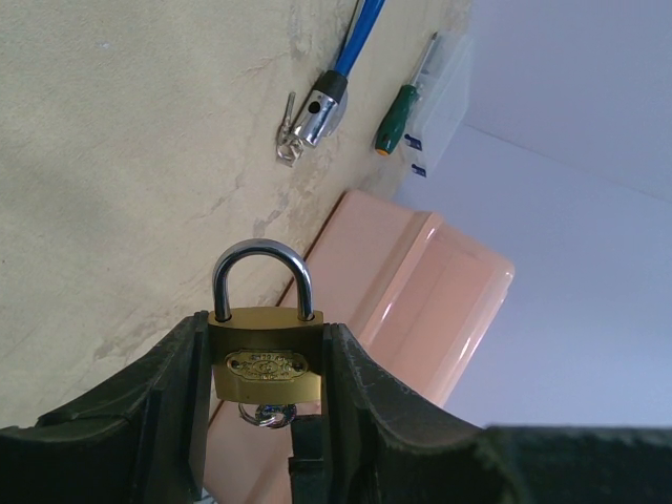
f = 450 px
| depth to the padlock | 5 in |
| longest extent of the padlock | 2 in |
